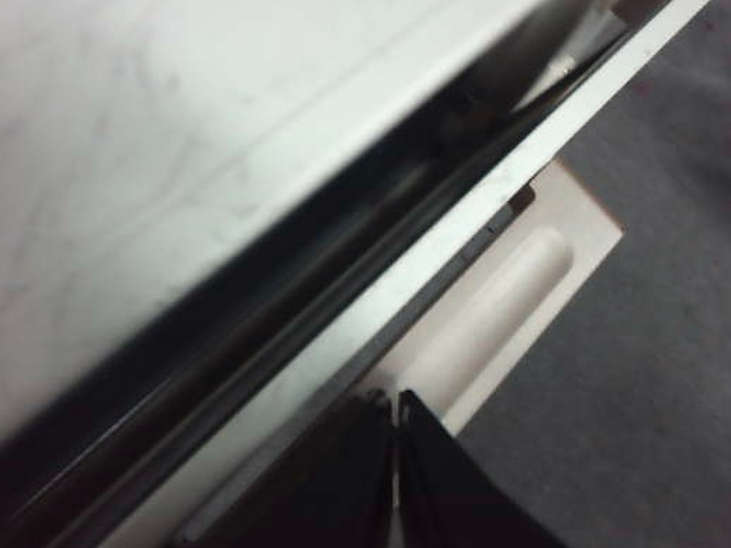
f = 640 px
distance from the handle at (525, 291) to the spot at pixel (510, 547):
0.063 m
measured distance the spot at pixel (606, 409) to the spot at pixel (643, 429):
0.022 m
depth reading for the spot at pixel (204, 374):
0.135 m
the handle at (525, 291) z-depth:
0.126 m
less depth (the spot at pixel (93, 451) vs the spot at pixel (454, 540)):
the spot at pixel (454, 540)
